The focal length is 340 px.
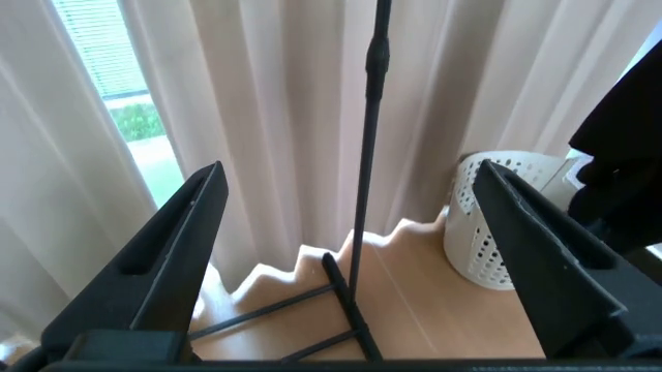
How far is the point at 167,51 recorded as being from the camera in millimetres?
560

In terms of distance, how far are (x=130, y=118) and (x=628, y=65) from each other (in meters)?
1.391

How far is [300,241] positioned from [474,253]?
1.809 ft

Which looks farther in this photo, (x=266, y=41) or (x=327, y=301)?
(x=327, y=301)

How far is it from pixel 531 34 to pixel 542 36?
0.042 metres

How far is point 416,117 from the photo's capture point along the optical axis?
875 millimetres

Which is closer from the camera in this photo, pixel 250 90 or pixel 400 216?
pixel 250 90

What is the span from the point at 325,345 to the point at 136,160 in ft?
2.308

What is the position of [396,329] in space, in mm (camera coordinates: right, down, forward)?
(207, 437, 1027)

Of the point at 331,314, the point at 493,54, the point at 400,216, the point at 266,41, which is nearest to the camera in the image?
the point at 266,41

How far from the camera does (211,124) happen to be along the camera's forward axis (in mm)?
708

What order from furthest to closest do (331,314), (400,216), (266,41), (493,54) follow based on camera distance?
(400,216), (331,314), (493,54), (266,41)

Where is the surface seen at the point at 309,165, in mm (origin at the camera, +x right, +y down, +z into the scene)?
(-50, -54, 913)

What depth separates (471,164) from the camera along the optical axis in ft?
3.709

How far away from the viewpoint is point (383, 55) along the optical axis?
1.610 ft

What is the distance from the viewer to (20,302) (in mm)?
837

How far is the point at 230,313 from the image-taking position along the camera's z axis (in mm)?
1055

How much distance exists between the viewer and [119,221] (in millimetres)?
790

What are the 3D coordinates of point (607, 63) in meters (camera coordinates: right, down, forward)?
(0.866, -0.379, 1.046)

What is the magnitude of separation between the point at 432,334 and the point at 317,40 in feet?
2.883

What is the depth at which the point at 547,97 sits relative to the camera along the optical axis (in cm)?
104.2

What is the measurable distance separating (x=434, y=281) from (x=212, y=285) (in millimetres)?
744
